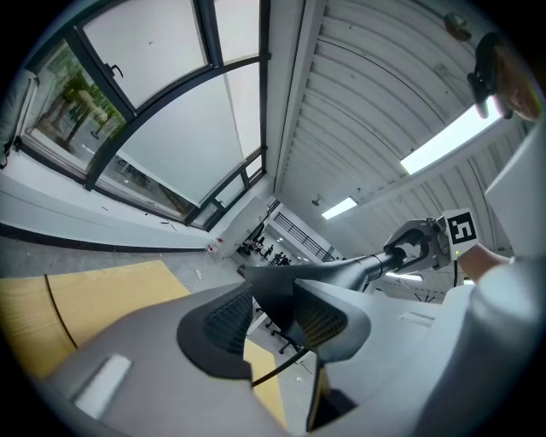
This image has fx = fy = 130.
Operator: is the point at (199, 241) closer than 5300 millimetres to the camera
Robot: yes
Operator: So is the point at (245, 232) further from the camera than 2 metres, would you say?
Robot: yes
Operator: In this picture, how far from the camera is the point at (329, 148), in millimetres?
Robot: 1840
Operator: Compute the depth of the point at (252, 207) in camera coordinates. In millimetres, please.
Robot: 3108
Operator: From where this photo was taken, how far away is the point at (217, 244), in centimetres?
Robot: 273.9
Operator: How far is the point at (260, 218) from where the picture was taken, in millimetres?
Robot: 3405
